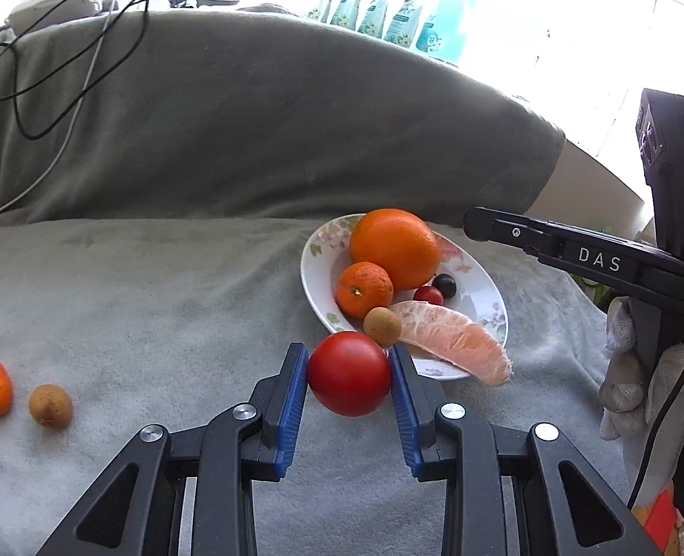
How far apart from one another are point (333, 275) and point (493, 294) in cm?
14.7

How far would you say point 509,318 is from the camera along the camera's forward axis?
28.9 cm

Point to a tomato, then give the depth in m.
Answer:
(349, 374), 0.103 m

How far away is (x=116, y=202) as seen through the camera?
0.832 ft

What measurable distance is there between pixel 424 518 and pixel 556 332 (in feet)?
0.823

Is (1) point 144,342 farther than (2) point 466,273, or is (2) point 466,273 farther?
(2) point 466,273

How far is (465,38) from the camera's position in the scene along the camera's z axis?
0.478 metres

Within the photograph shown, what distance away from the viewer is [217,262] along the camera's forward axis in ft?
0.802

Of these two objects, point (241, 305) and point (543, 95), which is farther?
point (543, 95)

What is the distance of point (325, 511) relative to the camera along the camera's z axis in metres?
0.133

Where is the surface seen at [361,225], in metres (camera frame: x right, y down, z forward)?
(0.015, -0.042, 0.247)

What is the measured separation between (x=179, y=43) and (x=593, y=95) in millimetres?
1992

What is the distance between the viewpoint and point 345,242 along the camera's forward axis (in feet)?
0.905

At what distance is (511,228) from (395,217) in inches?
4.00

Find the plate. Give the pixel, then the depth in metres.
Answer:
(483, 289), 0.273 metres

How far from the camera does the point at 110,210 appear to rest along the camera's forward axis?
254 millimetres

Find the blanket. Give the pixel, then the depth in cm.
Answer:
[149, 300], 19.8 cm

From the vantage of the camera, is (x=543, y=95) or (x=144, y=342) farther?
(x=543, y=95)

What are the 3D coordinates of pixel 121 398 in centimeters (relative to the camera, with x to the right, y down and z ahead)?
(-13.2, 7.3, 14.4)

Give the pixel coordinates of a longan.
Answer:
(51, 406)

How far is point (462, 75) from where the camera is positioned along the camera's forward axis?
0.280 m
